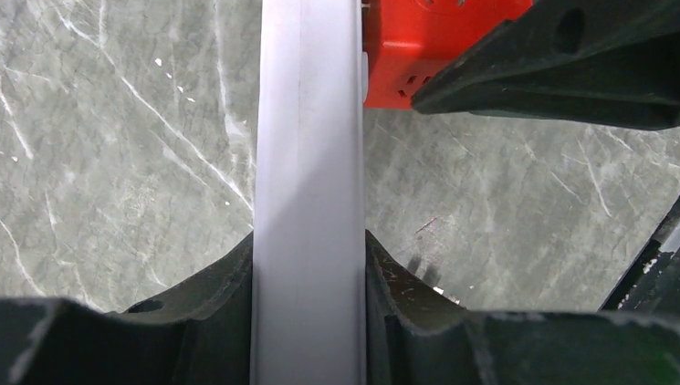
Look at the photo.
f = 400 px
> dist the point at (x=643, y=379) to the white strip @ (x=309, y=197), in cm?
8.1 cm
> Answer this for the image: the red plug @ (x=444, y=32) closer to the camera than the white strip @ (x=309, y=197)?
nope
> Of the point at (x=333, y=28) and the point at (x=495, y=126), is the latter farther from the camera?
yep
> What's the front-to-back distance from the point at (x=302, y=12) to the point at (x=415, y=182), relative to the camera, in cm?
13.4 cm
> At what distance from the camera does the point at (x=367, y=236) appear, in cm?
13.1 cm
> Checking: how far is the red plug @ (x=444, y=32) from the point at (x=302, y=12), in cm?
5.6 cm
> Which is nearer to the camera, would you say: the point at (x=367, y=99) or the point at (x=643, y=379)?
the point at (x=643, y=379)
